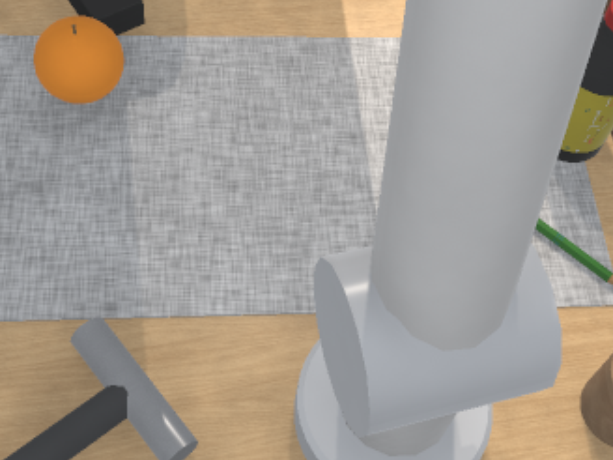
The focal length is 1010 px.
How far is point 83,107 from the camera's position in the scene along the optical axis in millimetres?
808

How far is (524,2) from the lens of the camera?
0.350 metres

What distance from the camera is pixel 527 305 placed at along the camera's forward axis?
53.3cm

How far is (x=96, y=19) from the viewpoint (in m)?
0.786

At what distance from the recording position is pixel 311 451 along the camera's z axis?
664 mm

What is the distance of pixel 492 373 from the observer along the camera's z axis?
0.535 meters

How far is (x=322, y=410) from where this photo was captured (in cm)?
67.0

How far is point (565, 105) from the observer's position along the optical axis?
0.404 m

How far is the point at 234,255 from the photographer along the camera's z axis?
756mm
